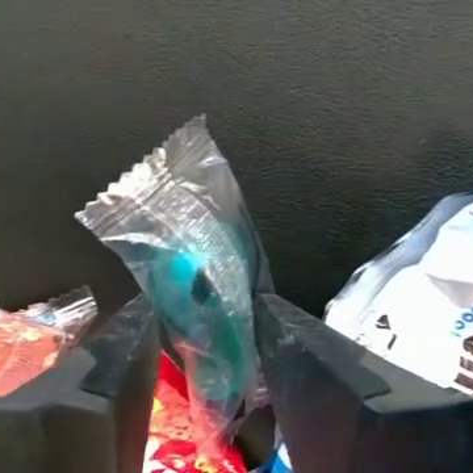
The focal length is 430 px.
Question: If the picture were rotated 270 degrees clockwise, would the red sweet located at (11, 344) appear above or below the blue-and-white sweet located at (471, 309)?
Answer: below

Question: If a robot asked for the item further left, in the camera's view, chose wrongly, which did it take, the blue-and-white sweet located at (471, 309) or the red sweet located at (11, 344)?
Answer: the blue-and-white sweet

